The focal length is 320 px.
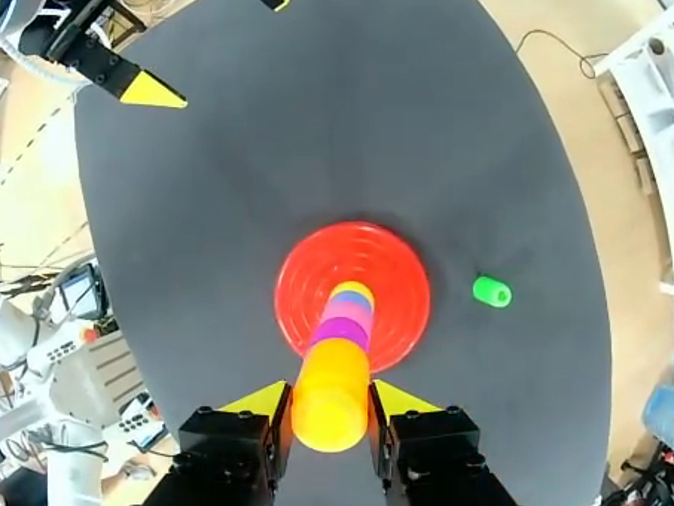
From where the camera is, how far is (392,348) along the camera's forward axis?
32.4 cm

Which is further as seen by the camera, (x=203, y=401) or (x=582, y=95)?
(x=582, y=95)

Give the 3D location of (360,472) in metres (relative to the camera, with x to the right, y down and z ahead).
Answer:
(0.032, 0.300, 0.354)

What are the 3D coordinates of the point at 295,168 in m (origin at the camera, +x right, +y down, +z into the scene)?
(-0.048, -0.097, 0.350)

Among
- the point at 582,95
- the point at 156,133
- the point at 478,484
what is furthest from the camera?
the point at 582,95

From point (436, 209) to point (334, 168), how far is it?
0.123 metres

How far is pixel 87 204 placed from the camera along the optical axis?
386mm

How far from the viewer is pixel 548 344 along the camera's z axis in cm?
32.6

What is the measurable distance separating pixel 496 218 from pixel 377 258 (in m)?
0.150

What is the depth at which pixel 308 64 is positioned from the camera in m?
0.343

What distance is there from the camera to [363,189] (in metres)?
0.344

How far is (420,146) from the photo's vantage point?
335 millimetres

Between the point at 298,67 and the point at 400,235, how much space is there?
24.5 cm

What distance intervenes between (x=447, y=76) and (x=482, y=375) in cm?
37.1

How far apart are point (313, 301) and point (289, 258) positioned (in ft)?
0.172

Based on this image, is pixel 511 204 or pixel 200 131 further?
pixel 200 131

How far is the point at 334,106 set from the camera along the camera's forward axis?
0.343 m

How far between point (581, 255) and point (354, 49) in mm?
388

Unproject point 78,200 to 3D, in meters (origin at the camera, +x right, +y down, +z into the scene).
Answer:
(-1.502, -0.336, 1.354)

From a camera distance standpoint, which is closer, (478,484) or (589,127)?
(478,484)

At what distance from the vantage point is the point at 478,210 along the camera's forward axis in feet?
1.088

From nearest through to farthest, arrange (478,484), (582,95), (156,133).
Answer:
(478,484)
(156,133)
(582,95)

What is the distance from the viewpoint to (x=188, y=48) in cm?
35.7
